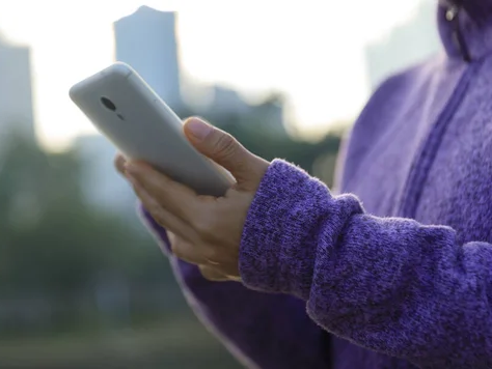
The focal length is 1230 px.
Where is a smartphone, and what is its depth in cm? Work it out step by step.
Pixel: (146, 129)
Edge pixels: (86, 79), (223, 193)
Size in pixels = sqrt((223 - 86)^2 + (193 - 79)^2) = 178 px
Actual size: about 12.3 cm
Depth = focal length * actual size / size in pixels = 1230 * 12.3 / 178 = 85.0 cm
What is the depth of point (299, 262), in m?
0.778
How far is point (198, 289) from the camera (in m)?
1.004
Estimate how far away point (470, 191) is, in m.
0.824
